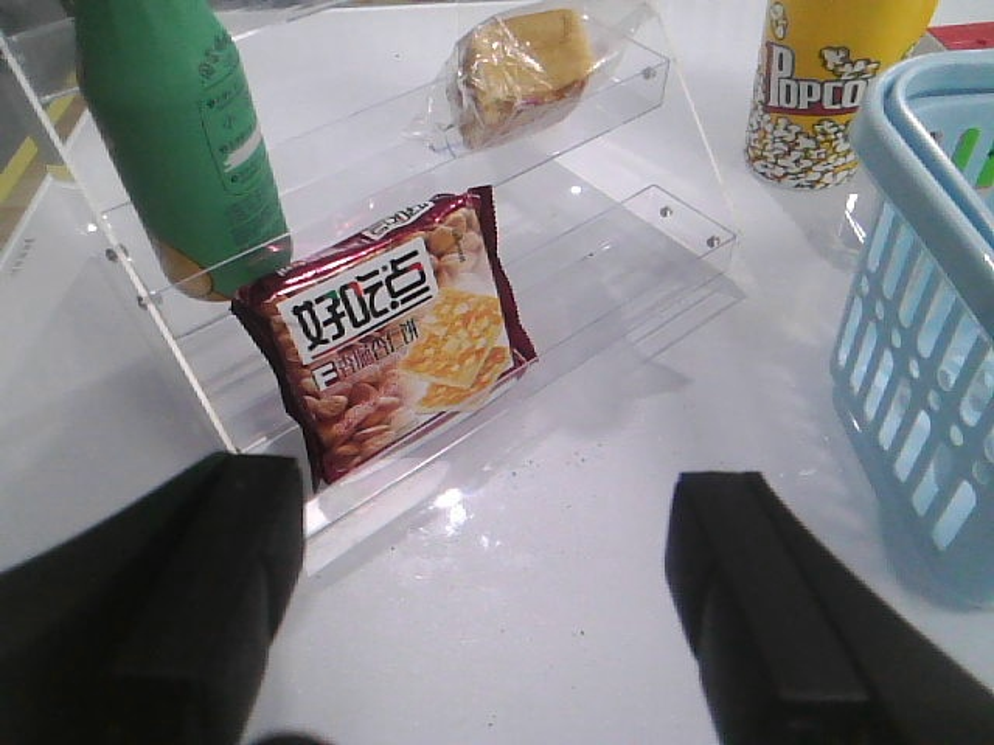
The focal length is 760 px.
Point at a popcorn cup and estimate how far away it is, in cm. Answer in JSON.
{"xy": [823, 50], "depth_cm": 50.3}
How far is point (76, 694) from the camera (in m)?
0.07
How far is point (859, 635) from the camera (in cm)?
7.7
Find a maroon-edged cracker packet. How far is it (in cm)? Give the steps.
Pixel: (389, 334)
Edge pixels: (280, 388), (504, 277)
Size in the image = √((504 − 280)² + (388 − 277)²) = 250 px
True size ≈ 13.3 cm
Depth = focal length × true size ÷ size in the image = 760 × 13.3 ÷ 250 = 40.4 cm
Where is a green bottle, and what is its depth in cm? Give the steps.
Pixel: (163, 86)
Edge pixels: (113, 160), (256, 118)
Size in the image = √((256 − 113)² + (160 − 118)²) = 149 px
True size ≈ 6.2 cm
Depth = focal length × true size ÷ size in the image = 760 × 6.2 ÷ 149 = 31.6 cm
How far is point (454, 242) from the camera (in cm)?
39.0
